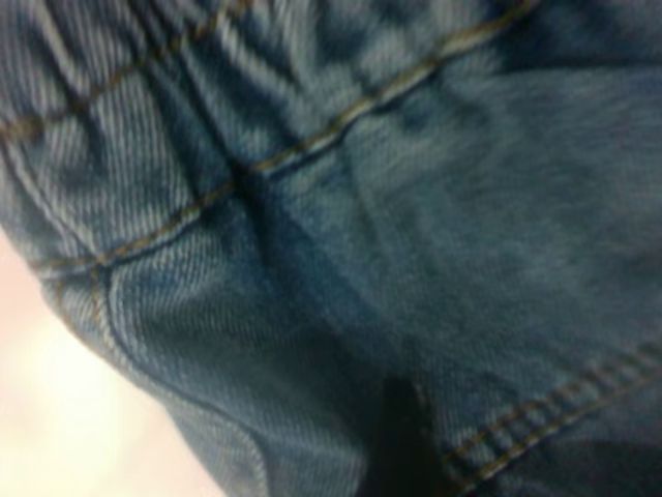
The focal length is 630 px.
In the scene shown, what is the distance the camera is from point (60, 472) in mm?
208

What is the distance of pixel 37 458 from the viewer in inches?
8.21

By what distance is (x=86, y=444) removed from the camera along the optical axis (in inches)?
7.86

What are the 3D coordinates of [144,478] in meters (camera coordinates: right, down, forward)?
(-0.057, 0.070, 0.199)

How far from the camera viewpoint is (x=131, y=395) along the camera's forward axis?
18.6 centimetres

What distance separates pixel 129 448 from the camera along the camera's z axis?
0.195m

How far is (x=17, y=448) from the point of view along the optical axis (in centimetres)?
20.9

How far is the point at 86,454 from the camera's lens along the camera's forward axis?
20.1 centimetres

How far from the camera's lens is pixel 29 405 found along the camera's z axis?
0.653ft

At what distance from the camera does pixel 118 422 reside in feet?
0.629
